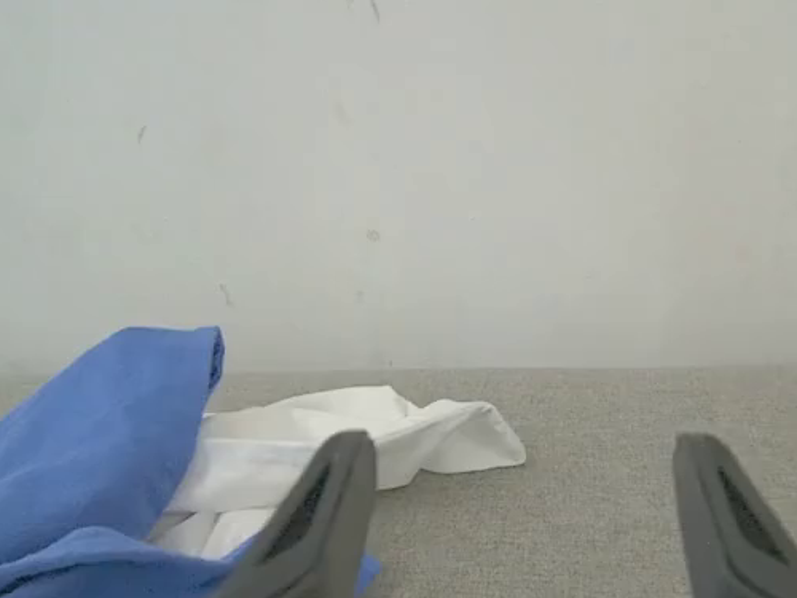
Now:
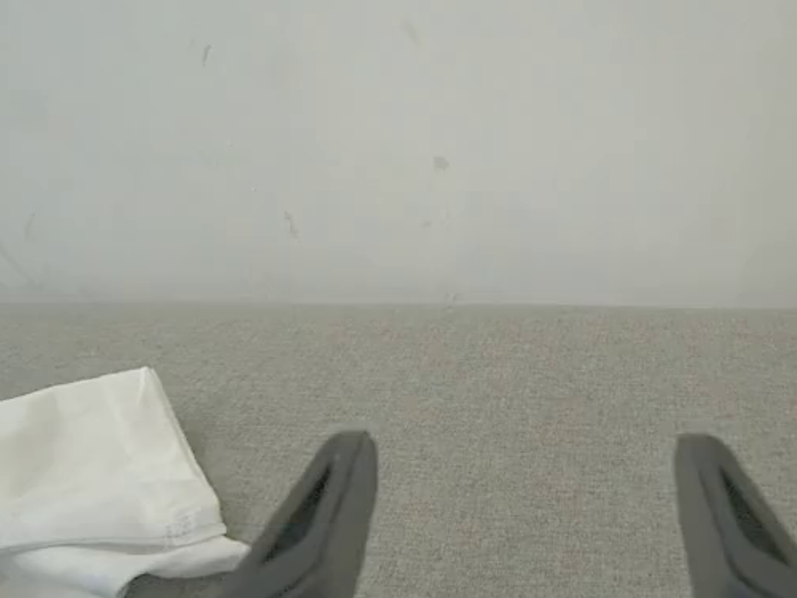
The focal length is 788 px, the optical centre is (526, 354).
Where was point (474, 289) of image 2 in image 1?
[408, 355]
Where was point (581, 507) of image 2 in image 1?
[501, 558]
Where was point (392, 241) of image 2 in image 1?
[327, 310]
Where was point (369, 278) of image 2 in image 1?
[304, 347]
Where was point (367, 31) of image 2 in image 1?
[299, 110]
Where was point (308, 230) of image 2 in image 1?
[243, 301]
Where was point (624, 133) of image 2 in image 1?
[547, 204]
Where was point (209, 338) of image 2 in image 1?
hidden
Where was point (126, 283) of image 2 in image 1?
[59, 356]
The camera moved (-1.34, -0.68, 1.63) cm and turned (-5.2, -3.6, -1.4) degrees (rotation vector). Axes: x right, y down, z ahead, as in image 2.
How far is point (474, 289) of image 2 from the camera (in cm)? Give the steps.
Same point in image 1: (408, 355)
Lens distortion: small
With the camera's turn undone = (408, 355) rotated by (5.2, 3.6, 1.4) degrees = (459, 281)
Disparity in x = 459 − 474 = -15 px
Pixels from centre = 459 − 526 = -67 px
Depth = (focal length × move right − pixels from centre × move ahead) ÷ disparity = (788 × (-1.34) − (-67) × 1.63) ÷ (-15) = (-1055.92 − (-109.21)) ÷ (-15) = -946.71 ÷ (-15) = 63.1 cm
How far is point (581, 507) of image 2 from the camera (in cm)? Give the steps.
Same point in image 1: (501, 558)
Lens distortion: small
With the camera's turn undone = (501, 558) rotated by (5.2, 3.6, 1.4) degrees = (547, 483)
Disparity in x = 547 − 581 = -34 px
Pixels from centre = 547 − 526 = 21 px
Depth = (focal length × move right − pixels from centre × move ahead) ÷ disparity = (788 × (-1.34) − 21 × 1.63) ÷ (-34) = (-1055.92 − 34.23) ÷ (-34) = -1090.15 ÷ (-34) = 32.1 cm
